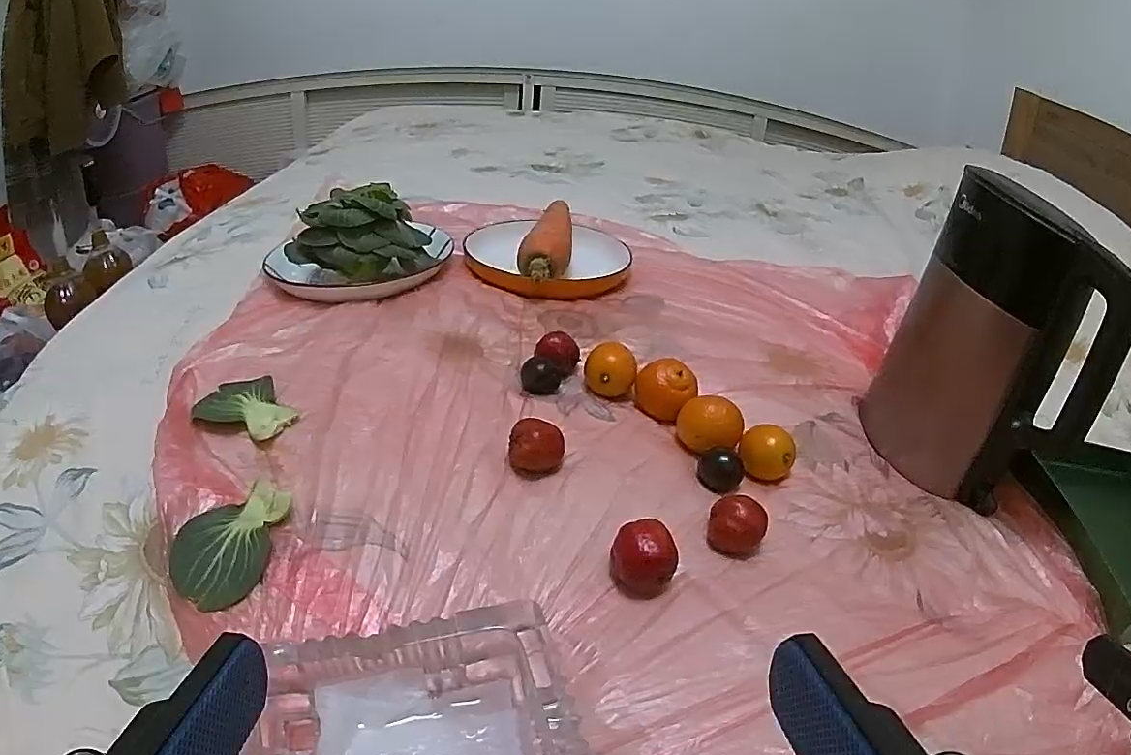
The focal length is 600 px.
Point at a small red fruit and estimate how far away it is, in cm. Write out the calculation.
Position in the image: (642, 562)
Edge pixels: (643, 519), (643, 597)
Apparent span = 597 - 519 = 78 px
Real span: about 3.8 cm
Depth = focal length * real span / apparent span = 600 * 3.8 / 78 = 29.2 cm
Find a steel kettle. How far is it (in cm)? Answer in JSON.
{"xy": [970, 400], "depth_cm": 33.6}
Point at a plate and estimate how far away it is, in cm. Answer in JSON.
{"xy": [598, 260], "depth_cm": 58.9}
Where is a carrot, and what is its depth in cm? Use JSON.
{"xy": [545, 251], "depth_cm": 51.3}
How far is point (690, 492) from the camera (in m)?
0.346
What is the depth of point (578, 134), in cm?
113.6
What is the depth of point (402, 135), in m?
1.051
